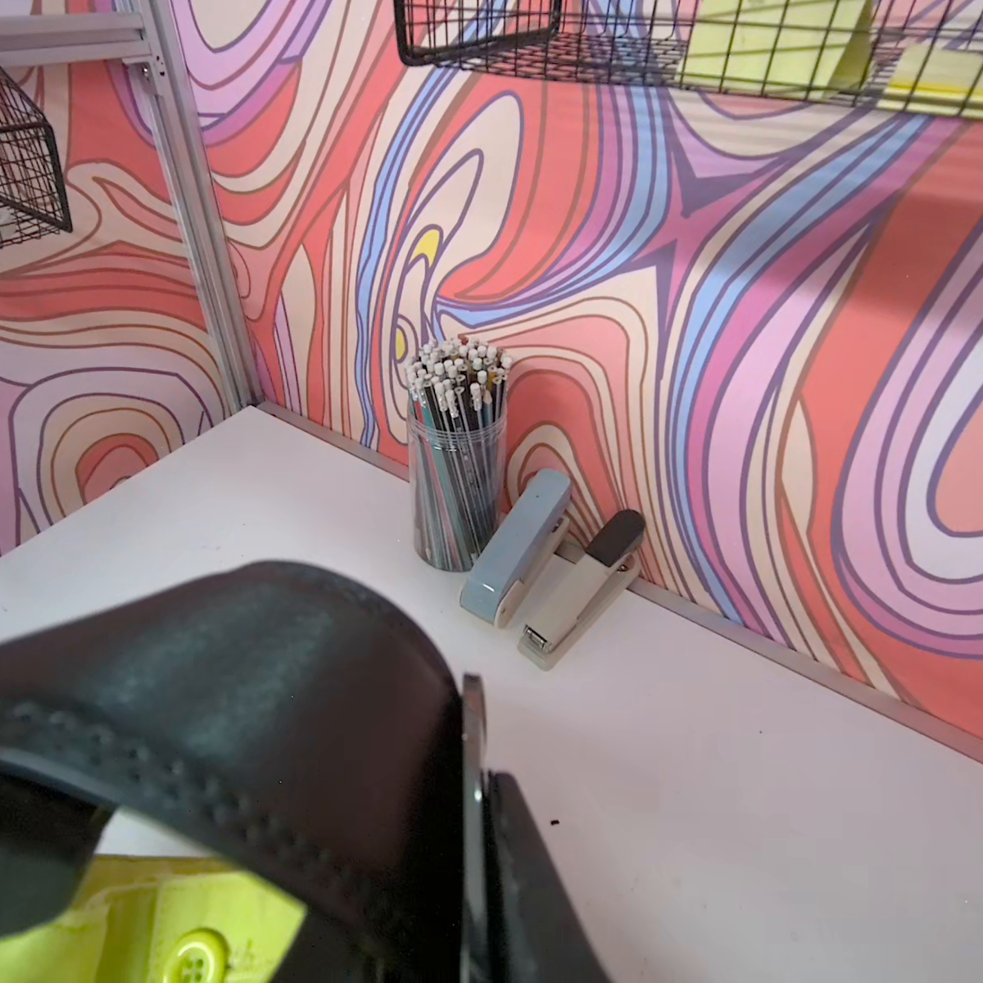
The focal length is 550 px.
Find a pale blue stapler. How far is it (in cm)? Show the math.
Pixel: (505, 571)
Opposite edges: (476, 616), (566, 476)
Size in the image = √((566 − 476)² + (616 − 476)²) = 166 px
Real size ≈ 15.1 cm
Depth = focal length × real size / size in the image = 550 × 15.1 / 166 = 50.0 cm
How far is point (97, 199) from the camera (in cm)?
55.9
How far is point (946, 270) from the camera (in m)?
0.321
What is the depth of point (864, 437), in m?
0.384
